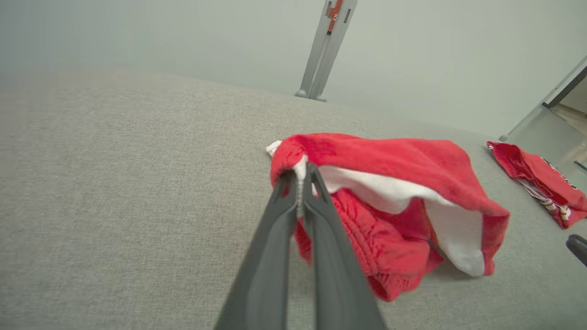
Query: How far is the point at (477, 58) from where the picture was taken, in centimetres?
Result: About 72.2 cm from the camera.
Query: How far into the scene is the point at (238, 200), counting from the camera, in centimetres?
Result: About 22.8 cm from the camera.
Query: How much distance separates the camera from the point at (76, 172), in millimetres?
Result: 208 mm.
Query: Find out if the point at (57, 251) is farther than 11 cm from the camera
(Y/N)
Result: Y
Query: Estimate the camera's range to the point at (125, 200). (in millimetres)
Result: Estimated at 200 mm.
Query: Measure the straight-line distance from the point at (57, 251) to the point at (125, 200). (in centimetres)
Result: Close to 5.8 cm.
